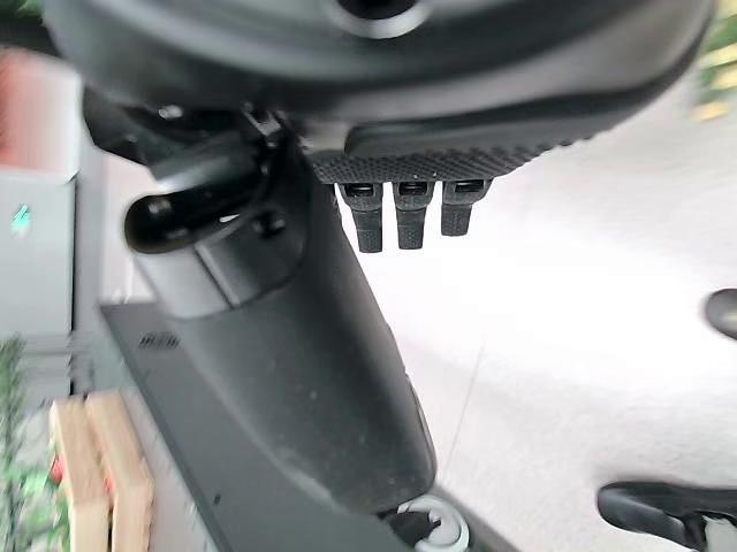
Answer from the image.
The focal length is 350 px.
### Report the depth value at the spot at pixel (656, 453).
~48.4 cm

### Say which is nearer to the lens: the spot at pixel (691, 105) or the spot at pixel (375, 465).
the spot at pixel (375, 465)

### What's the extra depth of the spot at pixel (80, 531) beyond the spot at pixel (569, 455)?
~11.3 cm

